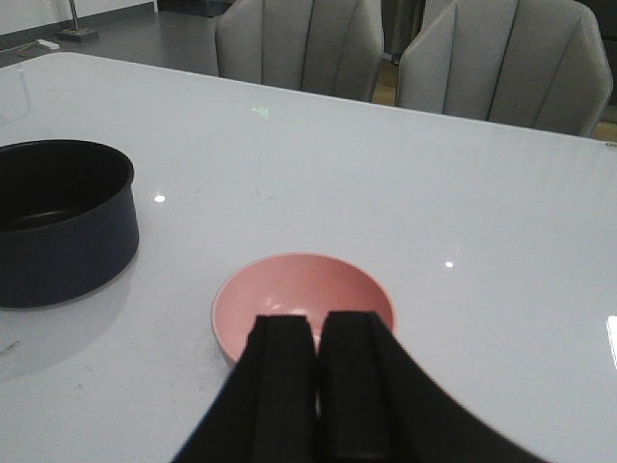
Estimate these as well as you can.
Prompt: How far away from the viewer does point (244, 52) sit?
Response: 1311 mm

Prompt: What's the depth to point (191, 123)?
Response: 775 mm

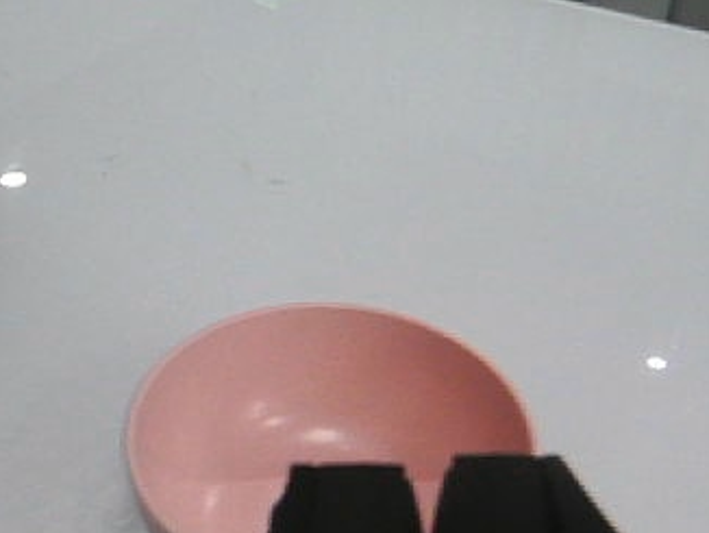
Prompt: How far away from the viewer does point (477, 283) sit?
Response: 532 mm

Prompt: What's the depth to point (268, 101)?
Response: 676 mm

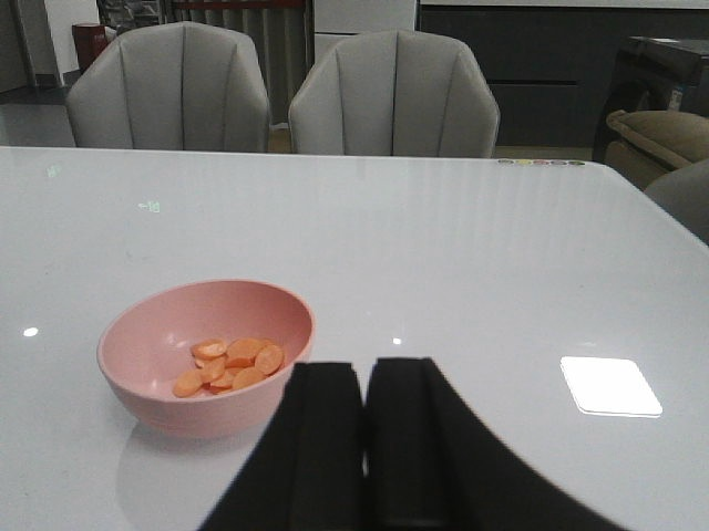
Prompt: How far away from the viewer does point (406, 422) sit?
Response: 89 mm

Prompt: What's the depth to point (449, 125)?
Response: 1236 mm

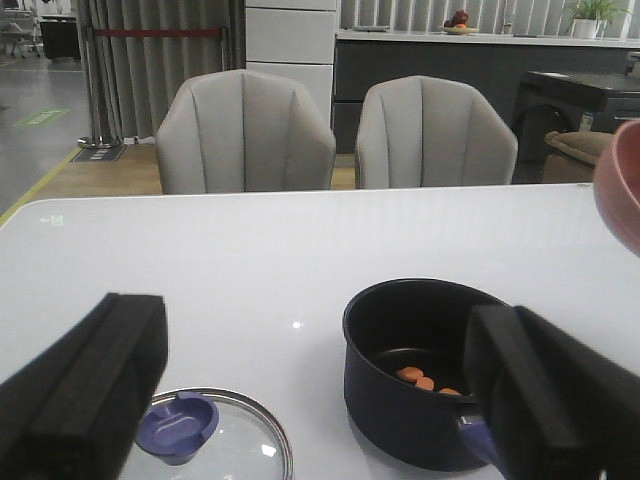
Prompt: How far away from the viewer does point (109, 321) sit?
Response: 89 mm

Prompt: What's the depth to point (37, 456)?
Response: 67 mm

